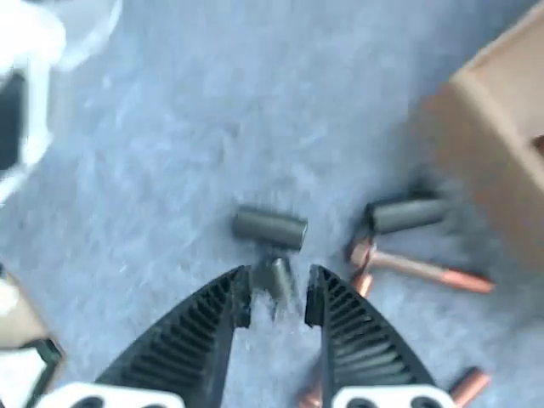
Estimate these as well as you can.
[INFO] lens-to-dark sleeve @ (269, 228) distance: 18.3 centimeters
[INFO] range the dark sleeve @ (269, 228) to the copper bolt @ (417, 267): 7.6 centimeters
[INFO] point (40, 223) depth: 19.5 centimeters
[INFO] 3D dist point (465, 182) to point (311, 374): 12.7 centimeters
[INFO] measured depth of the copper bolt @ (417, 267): 19.0 centimeters
